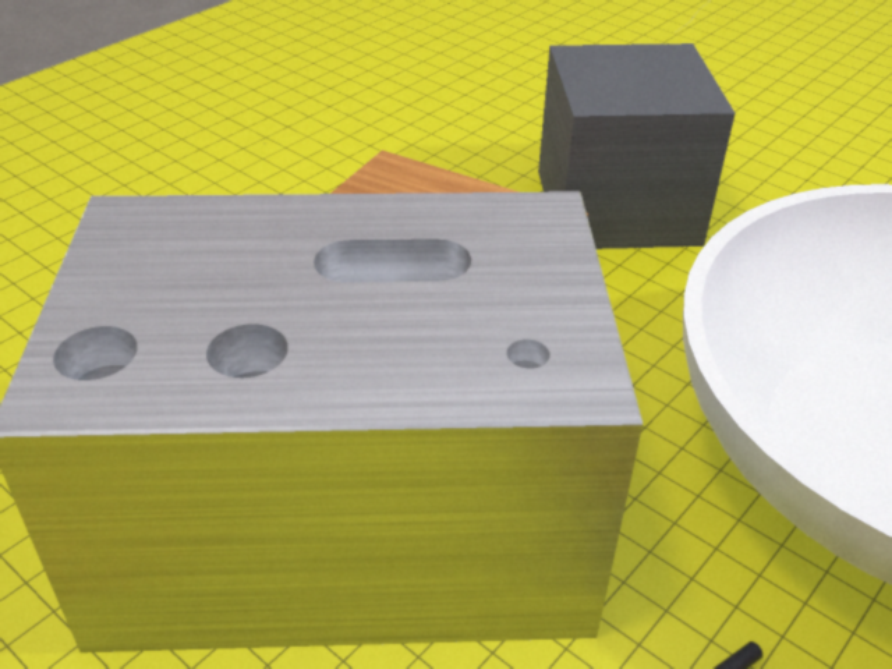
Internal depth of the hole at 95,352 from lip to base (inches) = 0.4
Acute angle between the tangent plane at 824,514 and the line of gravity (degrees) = 8
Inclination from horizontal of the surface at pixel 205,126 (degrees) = 0
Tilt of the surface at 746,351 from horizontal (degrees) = 43
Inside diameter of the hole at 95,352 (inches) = 0.5
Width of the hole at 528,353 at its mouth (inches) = 0.3
